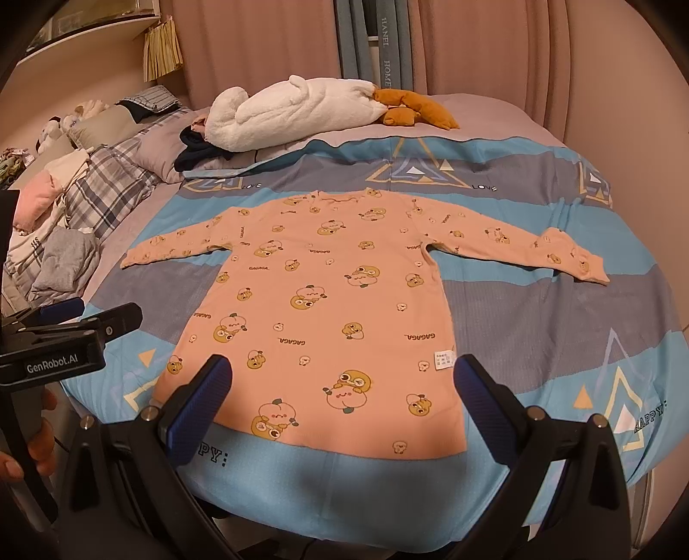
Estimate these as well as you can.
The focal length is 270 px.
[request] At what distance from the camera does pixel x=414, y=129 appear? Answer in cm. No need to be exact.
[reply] Roughly 57 cm from the viewpoint.
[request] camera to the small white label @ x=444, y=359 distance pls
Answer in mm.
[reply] About 262 mm from the camera.
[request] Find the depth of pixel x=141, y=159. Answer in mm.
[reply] Close to 688 mm.
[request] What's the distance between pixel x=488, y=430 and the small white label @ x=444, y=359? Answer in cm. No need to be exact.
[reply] I'd say 19 cm.
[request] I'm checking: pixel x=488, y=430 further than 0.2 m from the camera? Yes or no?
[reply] no
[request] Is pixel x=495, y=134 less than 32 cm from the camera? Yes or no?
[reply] no
